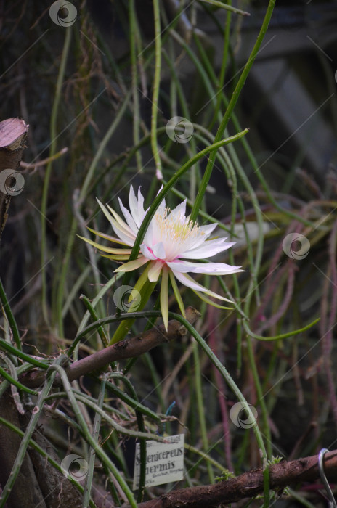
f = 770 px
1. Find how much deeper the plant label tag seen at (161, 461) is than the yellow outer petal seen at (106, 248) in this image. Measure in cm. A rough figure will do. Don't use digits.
fourteen centimetres
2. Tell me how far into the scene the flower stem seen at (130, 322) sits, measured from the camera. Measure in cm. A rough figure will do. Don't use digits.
seventy-four centimetres
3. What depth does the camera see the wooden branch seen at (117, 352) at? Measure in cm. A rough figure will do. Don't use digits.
seventy-one centimetres
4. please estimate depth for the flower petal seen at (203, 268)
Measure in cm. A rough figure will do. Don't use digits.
sixty-eight centimetres
